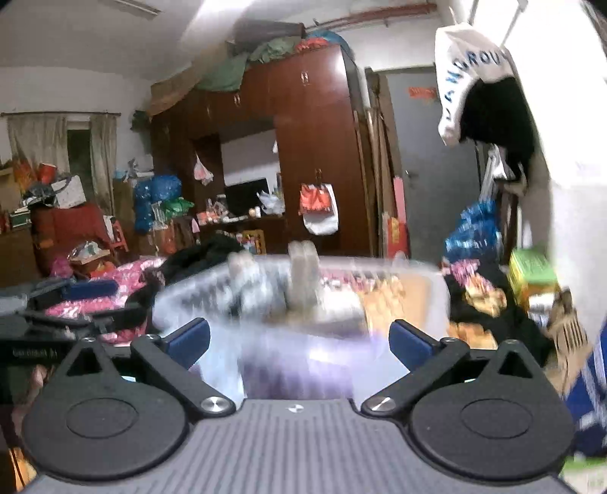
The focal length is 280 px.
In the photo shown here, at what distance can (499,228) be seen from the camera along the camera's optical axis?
132.6cm

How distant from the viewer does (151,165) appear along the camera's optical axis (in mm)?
3424

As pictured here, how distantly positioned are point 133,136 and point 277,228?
2628mm

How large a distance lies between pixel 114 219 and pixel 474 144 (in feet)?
13.558

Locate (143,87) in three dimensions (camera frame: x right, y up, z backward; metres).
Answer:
(-2.410, 2.532, -3.286)

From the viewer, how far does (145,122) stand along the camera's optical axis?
328.3 cm

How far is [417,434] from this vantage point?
0.133 feet

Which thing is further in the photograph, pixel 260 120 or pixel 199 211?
pixel 199 211

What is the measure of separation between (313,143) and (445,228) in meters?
1.442

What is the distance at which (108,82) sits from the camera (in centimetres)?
277.6

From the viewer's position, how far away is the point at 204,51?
2615 millimetres

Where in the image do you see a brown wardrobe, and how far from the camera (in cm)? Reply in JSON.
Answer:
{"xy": [304, 152], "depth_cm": 249.2}

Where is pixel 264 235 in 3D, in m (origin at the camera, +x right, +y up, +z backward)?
(-0.370, 0.196, -2.896)

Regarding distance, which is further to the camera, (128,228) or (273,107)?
(128,228)

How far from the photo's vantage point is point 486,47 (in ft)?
2.827

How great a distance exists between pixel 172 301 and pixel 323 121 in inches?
95.22

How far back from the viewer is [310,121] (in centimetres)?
238.1

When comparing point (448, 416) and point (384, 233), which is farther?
point (384, 233)
